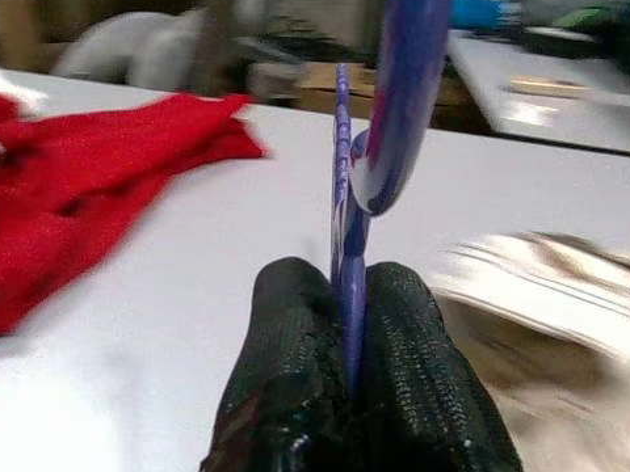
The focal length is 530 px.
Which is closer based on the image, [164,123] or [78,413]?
[78,413]

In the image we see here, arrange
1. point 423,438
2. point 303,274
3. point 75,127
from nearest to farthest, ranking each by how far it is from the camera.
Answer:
1. point 423,438
2. point 303,274
3. point 75,127

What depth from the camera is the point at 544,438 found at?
239 mm

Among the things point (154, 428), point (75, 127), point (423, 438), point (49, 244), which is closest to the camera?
point (423, 438)

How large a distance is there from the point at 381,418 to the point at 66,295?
281 millimetres

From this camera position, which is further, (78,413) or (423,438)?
(78,413)

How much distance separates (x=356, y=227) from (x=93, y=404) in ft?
0.692

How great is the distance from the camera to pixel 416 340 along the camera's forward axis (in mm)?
69

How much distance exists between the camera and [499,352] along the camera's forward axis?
0.911 ft

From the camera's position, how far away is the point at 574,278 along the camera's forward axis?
237 mm

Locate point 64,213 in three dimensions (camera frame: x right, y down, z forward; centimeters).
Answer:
(-17.4, -1.6, 36.9)

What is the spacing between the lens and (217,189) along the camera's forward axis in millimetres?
436

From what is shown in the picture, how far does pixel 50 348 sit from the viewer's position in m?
0.266

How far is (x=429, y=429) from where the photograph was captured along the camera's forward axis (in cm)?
5.8

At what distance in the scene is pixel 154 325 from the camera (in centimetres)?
28.9

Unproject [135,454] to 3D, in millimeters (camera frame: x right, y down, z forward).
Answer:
(-76, 93, 223)

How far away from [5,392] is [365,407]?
9.29 inches

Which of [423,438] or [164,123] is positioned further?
[164,123]

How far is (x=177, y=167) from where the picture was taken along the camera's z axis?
461 mm

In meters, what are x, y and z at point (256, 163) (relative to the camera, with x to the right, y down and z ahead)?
(-0.053, -0.065, 0.487)

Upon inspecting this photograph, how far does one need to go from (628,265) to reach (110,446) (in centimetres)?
26.3

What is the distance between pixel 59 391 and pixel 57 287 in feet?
0.295

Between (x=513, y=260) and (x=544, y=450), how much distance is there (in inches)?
3.34
